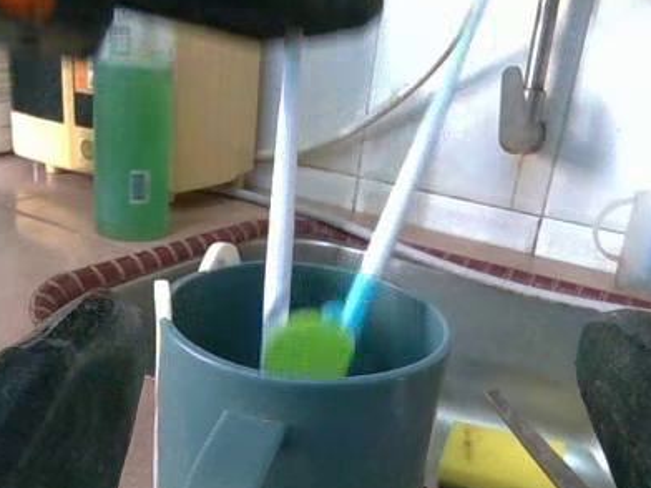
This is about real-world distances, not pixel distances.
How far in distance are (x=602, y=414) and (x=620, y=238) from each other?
55.3cm

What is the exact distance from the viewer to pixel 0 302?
39.5cm

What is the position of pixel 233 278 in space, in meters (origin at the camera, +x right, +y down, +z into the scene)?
(-0.029, 0.011, 0.208)

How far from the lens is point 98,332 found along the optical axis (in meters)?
0.08

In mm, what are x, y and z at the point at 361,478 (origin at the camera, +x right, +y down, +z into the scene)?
(9, 57, 159)

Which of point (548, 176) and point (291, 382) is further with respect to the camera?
point (548, 176)

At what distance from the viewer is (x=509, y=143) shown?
1.842 ft

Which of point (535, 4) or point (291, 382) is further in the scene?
point (535, 4)

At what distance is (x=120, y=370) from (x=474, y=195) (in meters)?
0.60

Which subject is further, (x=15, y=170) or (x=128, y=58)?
(x=15, y=170)

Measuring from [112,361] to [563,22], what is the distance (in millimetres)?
594

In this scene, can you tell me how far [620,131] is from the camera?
0.58 m

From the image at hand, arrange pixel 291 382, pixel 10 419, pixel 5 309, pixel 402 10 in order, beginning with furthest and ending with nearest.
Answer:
1. pixel 402 10
2. pixel 5 309
3. pixel 291 382
4. pixel 10 419

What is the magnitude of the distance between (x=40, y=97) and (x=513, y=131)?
453mm

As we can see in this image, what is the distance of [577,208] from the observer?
2.015 feet

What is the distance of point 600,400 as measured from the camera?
0.307 feet

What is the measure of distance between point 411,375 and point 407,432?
0.059 ft

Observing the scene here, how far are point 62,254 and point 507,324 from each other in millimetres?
362

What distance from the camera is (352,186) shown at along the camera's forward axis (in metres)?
0.72

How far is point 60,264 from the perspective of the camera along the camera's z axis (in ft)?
1.53

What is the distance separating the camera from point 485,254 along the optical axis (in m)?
0.62

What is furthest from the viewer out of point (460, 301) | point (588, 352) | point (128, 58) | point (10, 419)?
point (460, 301)

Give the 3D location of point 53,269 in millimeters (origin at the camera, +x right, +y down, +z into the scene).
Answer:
(-187, 18, 456)
